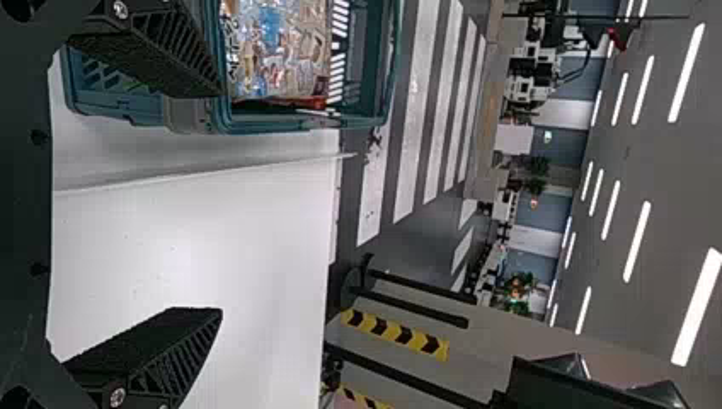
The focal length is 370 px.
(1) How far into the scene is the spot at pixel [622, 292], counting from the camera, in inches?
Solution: Its depth is about 222.8 inches.
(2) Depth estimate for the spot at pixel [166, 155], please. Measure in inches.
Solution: 14.9 inches, roughly.
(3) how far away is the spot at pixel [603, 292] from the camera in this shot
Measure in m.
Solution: The spot at pixel [603, 292] sits about 6.736 metres away.
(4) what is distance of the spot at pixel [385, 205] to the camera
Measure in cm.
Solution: 316.3 centimetres.
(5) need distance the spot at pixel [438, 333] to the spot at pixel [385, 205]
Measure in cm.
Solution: Somewhere around 110.6 centimetres.
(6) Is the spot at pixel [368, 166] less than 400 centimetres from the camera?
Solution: Yes
